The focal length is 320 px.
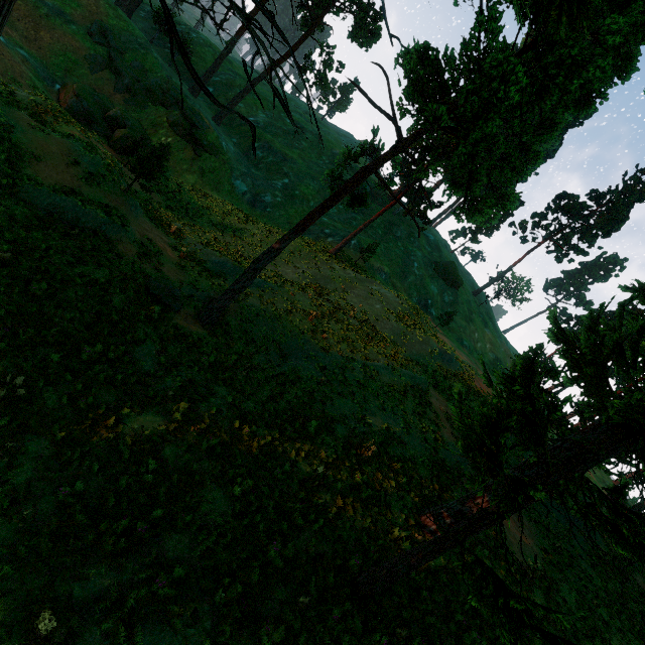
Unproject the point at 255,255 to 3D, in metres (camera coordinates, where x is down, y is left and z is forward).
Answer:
(-6.16, 6.16, 29.64)

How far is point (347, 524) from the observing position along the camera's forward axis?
918cm

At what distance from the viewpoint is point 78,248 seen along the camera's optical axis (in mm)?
13398

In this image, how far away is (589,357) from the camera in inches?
236

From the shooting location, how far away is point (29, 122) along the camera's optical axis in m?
15.8

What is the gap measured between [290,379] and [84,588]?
10015mm

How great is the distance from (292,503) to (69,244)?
13.3m

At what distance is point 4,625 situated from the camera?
4.86m

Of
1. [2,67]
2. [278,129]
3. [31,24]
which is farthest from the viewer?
[278,129]

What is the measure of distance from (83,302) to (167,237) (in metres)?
10.3

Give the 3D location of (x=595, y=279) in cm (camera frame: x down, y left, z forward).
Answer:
(-1005, -6398, 7569)

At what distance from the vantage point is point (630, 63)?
11062 mm

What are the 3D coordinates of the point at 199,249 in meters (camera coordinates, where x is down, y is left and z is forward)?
(-5.06, 8.55, 22.33)

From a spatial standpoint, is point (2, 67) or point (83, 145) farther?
point (2, 67)

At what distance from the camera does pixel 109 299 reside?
12461 millimetres

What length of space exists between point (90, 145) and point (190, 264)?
807 cm

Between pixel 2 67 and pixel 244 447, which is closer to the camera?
pixel 244 447

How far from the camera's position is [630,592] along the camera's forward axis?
1803 cm

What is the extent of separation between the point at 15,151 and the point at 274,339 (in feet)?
46.0

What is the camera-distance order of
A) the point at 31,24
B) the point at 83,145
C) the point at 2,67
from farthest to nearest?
1. the point at 31,24
2. the point at 2,67
3. the point at 83,145

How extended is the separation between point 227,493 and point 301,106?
82.5 meters

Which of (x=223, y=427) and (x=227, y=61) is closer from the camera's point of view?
(x=223, y=427)

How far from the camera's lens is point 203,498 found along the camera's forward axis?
7.84m
